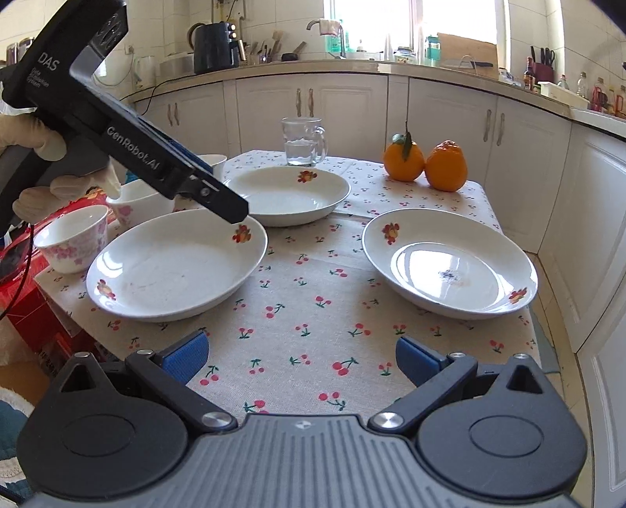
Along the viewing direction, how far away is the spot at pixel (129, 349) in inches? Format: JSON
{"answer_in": 7.7}
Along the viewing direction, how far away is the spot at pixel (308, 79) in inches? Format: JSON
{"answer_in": 43.6}
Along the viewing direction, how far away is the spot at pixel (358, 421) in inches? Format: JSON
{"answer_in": 2.2}
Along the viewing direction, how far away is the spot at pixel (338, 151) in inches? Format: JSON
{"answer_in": 49.8}
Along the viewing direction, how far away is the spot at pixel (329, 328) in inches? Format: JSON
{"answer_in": 8.6}
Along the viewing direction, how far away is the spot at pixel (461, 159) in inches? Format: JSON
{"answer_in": 16.9}
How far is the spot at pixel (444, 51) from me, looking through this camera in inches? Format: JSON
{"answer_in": 42.1}
